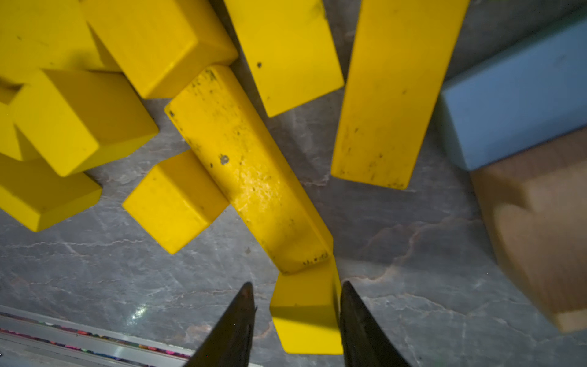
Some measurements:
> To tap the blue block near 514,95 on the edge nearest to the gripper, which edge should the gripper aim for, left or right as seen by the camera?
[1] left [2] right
[1]
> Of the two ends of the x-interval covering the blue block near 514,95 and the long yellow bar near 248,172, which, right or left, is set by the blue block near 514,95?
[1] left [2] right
[2]
